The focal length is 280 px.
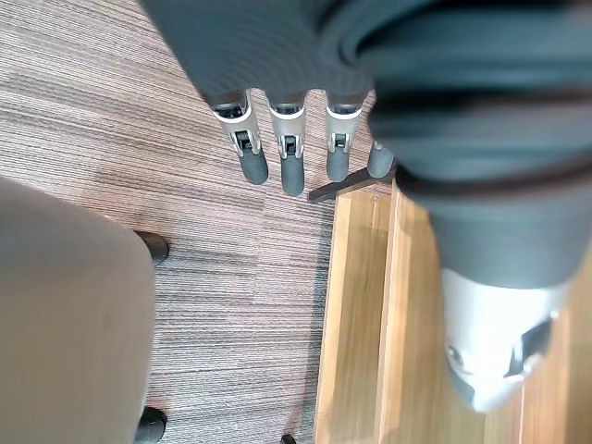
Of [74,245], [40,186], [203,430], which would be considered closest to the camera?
[74,245]

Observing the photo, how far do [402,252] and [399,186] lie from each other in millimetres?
344

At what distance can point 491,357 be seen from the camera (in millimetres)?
74

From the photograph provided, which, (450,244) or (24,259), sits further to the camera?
(24,259)

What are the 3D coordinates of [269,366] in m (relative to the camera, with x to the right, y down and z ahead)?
(-0.074, 0.292, 0.602)

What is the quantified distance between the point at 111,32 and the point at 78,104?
0.481 ft

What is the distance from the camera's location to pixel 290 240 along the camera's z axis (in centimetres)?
63.2

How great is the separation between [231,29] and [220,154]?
544 millimetres

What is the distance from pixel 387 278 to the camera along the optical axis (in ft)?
1.314

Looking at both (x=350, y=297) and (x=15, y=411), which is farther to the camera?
(x=350, y=297)

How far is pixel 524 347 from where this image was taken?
6.8 cm

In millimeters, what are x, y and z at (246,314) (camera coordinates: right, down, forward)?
(-121, 177, 586)

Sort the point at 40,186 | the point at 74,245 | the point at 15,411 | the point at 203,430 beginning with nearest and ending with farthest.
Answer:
the point at 15,411, the point at 74,245, the point at 40,186, the point at 203,430

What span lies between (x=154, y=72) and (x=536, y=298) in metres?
0.648

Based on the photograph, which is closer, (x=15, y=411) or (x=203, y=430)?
(x=15, y=411)

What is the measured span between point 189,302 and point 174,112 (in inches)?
14.34

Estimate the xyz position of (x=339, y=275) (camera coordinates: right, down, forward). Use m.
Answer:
(0.069, 0.090, 0.560)

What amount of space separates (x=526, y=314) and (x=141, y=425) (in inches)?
24.44

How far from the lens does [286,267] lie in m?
0.625

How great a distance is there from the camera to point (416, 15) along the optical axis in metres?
0.047

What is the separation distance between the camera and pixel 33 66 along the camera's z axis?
0.452 meters

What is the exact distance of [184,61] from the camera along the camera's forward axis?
75mm

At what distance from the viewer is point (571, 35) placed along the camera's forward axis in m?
0.040
